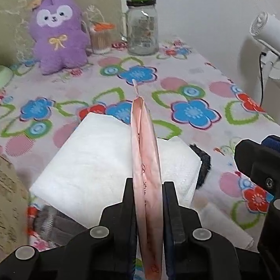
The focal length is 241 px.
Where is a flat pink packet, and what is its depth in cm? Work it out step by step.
Position in the image: (145, 164)
Edges: (133, 191), (161, 189)
Apparent size = √((161 - 133)² + (191 - 189)²) = 28 px
Real size ≈ 1.2 cm
Distance = focal length × real size / apparent size = 241 × 1.2 / 28 = 10.3 cm
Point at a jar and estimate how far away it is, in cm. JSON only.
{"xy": [143, 24], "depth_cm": 54.1}
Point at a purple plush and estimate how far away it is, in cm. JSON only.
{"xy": [59, 31], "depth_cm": 51.2}
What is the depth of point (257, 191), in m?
0.262
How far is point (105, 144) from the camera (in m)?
0.143
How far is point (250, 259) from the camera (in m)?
0.065
